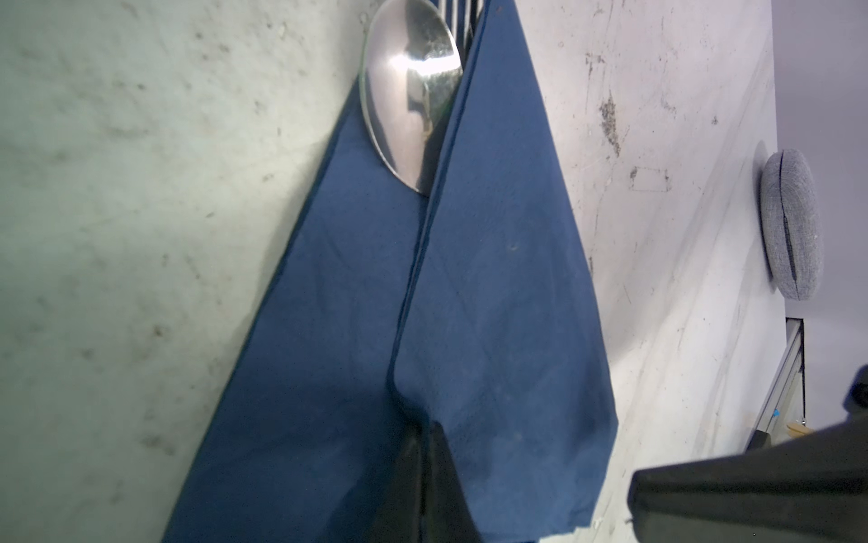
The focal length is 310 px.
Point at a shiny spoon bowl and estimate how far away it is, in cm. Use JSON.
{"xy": [408, 94], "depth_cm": 8.8}
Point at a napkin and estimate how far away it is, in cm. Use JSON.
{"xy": [493, 282], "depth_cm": 10.8}
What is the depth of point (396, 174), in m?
0.09
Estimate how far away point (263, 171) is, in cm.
7.5
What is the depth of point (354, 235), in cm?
8.4
